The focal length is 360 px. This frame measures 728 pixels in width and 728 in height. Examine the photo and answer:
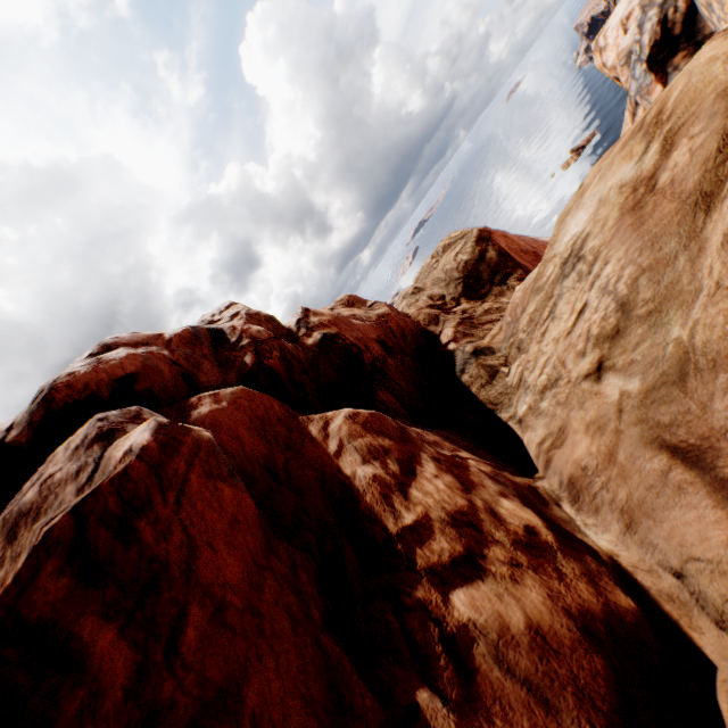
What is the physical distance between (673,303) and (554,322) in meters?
3.49

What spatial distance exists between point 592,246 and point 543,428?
15.1 ft

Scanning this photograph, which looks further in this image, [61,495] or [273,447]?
[273,447]

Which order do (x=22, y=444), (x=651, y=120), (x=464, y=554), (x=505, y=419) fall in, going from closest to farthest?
1. (x=464, y=554)
2. (x=22, y=444)
3. (x=651, y=120)
4. (x=505, y=419)

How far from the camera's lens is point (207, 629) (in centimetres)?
396

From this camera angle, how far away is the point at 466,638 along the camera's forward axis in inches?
186

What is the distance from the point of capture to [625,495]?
260 inches

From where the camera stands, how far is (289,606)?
15.9 feet

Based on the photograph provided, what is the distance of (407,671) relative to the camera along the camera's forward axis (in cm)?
459

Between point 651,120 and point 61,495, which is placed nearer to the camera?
point 61,495

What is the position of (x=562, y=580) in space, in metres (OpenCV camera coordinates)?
(2.87, 3.13, 5.26)

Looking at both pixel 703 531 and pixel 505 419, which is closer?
pixel 703 531

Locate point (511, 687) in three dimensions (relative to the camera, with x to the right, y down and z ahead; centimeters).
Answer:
(173, 380, 427)

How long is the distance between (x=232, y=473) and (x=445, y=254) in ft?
72.9

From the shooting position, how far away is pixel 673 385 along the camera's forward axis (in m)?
5.97

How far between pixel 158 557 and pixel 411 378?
12.4 m

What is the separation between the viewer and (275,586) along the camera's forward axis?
4.95 metres

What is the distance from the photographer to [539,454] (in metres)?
9.18

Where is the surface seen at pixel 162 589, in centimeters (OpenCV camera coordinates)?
(-226, 252, 407)

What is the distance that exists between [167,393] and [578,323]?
401 inches

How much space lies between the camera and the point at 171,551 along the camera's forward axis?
14.2 ft

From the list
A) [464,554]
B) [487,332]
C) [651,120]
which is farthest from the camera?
[487,332]

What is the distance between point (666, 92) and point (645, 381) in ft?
20.0
